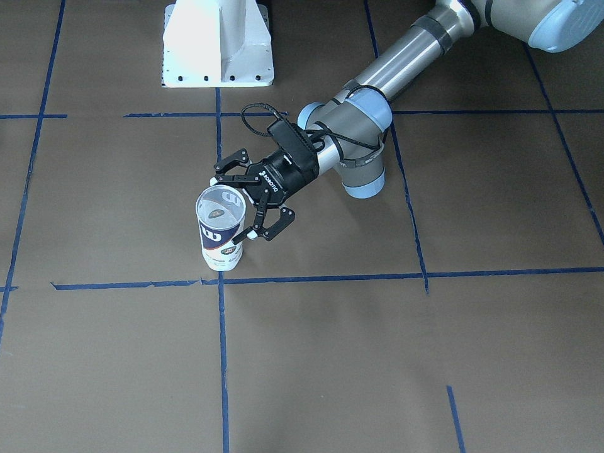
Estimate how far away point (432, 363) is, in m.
0.786
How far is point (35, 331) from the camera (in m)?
0.781
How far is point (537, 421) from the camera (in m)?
0.755
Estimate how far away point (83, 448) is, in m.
0.708
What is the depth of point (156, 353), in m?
0.777
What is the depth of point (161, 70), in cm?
103.1
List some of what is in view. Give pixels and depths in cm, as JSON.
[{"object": "white pedestal column base", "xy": [207, 43], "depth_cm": 99.8}]
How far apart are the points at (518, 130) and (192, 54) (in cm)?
79.4
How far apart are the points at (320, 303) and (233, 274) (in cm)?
17.6
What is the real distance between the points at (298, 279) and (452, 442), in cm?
37.7
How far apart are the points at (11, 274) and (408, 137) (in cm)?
88.3
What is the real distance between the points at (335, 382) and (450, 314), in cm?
26.4
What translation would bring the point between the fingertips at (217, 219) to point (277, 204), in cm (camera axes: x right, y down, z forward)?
9.5, -2.3, -1.1
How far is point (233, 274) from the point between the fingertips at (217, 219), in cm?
18.4
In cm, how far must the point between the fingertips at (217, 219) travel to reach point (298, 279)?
24.1
